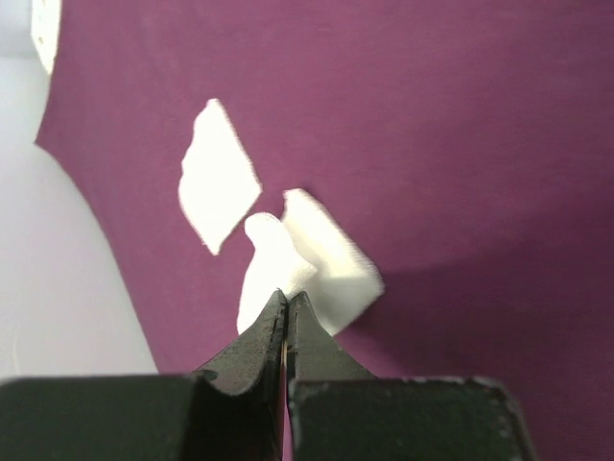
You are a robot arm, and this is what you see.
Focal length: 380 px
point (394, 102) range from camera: 10.0 centimetres
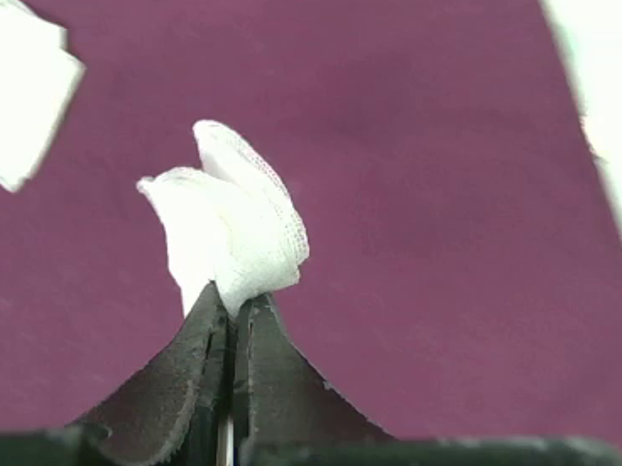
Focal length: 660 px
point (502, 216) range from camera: 25.3 centimetres
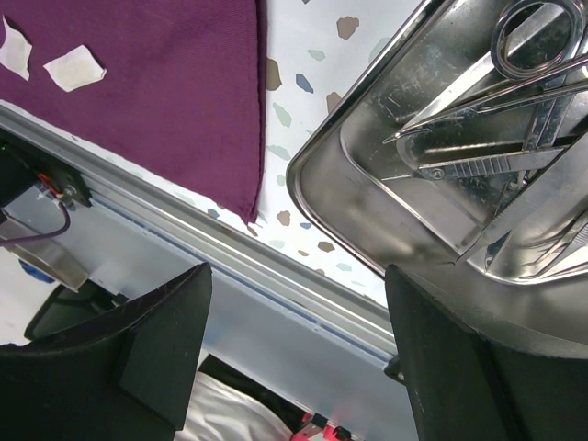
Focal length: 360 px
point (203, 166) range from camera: 27.6 centimetres
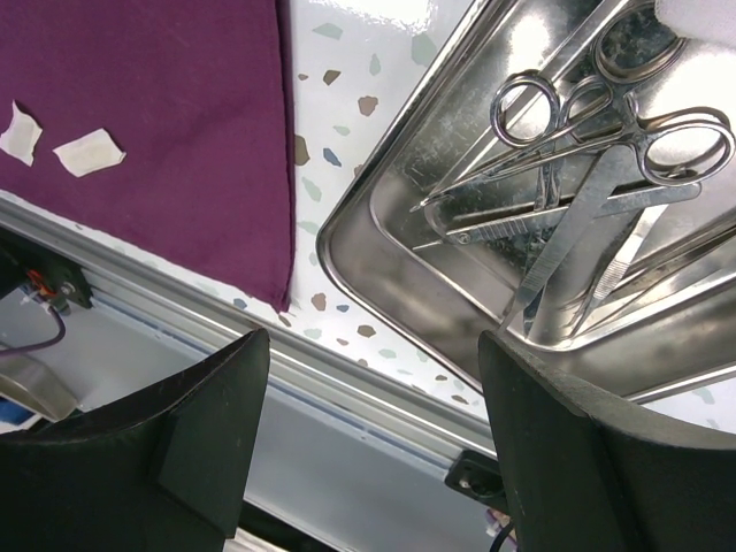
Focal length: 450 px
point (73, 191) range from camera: 35.1 centimetres
